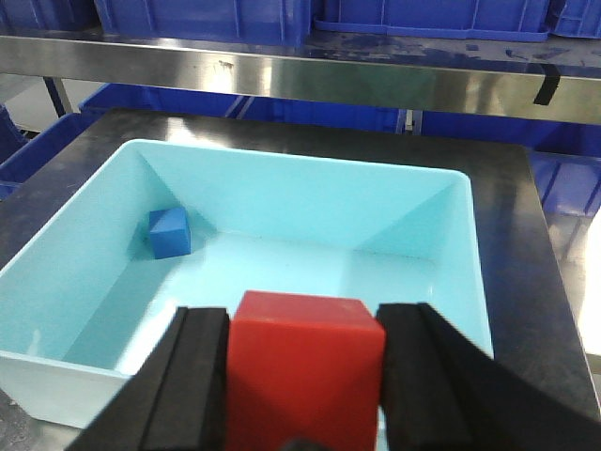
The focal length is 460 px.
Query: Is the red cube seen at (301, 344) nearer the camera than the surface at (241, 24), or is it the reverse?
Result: The red cube seen at (301, 344).
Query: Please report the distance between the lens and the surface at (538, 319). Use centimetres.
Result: 40.2 cm.
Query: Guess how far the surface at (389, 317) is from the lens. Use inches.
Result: 4.0 in.
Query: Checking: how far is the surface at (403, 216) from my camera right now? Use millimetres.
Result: 431 mm.
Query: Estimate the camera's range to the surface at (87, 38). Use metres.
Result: 0.666 m.
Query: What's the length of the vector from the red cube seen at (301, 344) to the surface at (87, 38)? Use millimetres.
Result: 699 mm.
